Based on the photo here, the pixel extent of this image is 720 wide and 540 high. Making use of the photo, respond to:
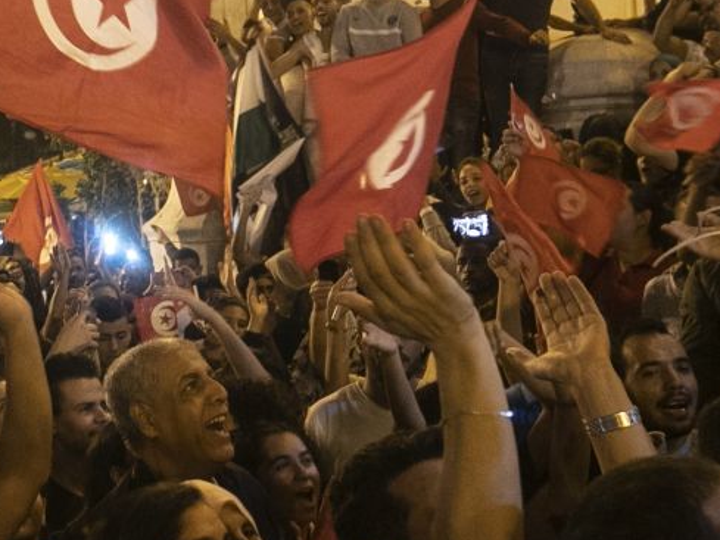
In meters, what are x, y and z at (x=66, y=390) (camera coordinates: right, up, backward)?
(-1.07, -0.44, -6.18)

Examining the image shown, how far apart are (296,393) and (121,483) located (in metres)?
2.60

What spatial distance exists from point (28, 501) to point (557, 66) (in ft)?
31.5

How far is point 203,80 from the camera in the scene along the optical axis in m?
5.63

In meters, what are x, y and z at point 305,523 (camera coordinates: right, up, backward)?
(-0.18, -0.81, -5.51)

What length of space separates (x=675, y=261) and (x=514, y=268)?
1412 millimetres

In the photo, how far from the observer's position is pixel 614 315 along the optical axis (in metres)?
8.13

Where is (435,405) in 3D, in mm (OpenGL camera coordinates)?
(294, -554, -7077)

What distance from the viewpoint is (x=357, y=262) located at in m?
3.37

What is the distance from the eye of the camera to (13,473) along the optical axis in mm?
4375

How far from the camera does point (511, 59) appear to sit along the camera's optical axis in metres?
12.6

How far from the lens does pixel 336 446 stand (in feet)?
19.5

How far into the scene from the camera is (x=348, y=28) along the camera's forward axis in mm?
11910

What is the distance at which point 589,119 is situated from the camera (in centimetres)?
1125

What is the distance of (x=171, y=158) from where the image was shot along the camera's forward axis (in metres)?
5.43

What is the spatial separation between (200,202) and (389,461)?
9.93 meters

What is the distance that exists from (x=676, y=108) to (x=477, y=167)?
170 cm
